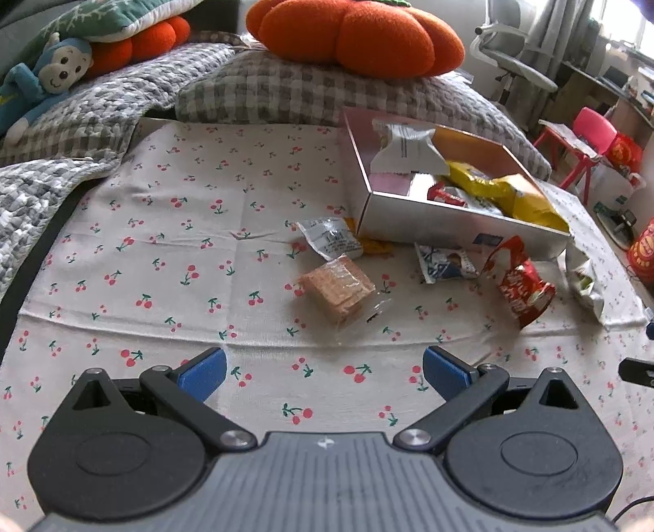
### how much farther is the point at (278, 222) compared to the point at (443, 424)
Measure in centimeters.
19.8cm

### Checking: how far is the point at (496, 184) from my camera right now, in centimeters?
29.8cm

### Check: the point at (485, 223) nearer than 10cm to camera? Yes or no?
no

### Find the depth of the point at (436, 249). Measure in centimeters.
24.6cm

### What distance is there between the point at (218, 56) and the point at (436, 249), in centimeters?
62.5cm

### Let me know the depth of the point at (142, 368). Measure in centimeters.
16.7cm

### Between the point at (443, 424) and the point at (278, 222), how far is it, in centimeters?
22.6cm

